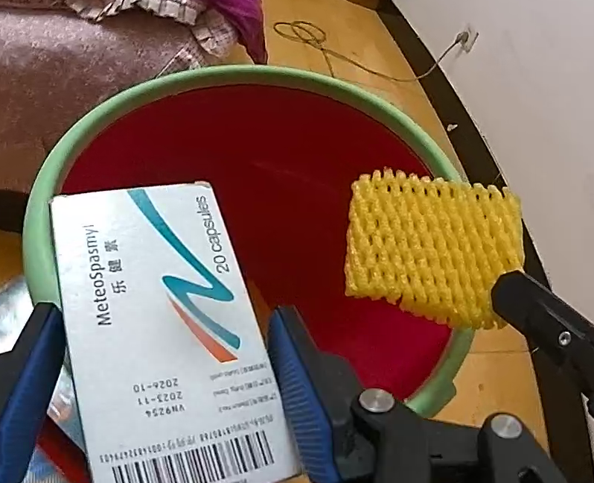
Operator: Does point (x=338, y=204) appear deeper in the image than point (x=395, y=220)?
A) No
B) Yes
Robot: B
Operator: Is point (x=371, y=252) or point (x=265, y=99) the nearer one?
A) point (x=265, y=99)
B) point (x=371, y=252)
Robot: B
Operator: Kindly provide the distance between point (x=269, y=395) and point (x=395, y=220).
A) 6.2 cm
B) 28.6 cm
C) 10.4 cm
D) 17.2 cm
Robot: C
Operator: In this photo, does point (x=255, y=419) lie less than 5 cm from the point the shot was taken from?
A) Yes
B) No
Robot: B
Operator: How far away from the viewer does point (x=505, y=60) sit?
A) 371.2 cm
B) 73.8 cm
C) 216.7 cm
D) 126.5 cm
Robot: D
